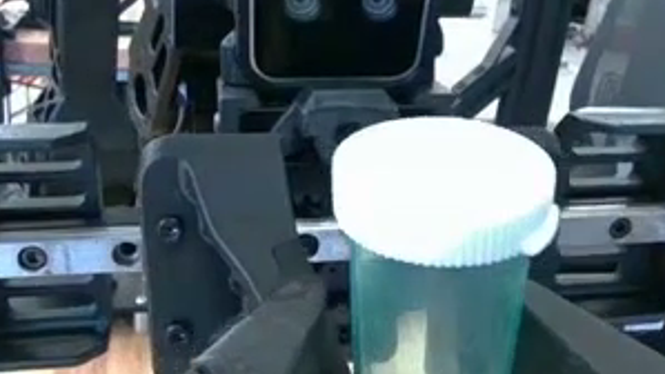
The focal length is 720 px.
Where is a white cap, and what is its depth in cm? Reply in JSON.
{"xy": [441, 181], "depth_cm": 9.2}
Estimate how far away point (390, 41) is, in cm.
19.3
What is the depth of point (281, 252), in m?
0.144
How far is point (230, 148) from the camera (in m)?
0.159
